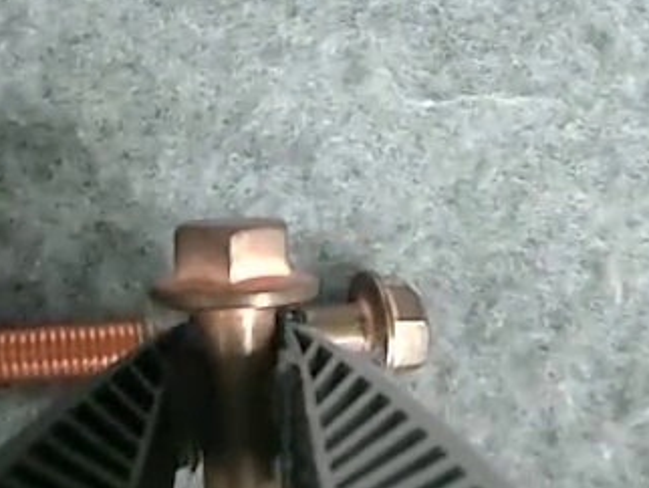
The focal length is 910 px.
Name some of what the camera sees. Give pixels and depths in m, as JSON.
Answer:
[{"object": "bolt", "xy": [234, 271], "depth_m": 0.115}]

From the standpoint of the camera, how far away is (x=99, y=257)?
0.151 metres

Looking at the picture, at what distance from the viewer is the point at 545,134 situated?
0.620 feet

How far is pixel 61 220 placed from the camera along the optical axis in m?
0.150

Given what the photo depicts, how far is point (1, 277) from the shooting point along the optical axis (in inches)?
5.70

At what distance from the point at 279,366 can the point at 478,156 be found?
0.270 feet

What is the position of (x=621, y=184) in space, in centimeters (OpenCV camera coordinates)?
(6.1, -1.2, 19.3)

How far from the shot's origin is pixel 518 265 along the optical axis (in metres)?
0.179

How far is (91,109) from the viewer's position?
0.157 metres

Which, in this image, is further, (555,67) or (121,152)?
(555,67)

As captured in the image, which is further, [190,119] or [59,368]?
[190,119]

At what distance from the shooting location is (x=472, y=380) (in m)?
0.170

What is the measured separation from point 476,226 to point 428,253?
0.040 ft

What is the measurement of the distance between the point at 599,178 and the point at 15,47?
4.64 inches

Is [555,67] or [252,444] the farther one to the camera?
[555,67]

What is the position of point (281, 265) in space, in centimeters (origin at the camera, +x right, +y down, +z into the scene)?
(-0.6, 0.3, 11.8)

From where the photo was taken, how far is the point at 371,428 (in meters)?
0.101

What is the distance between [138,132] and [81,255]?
2.5 centimetres
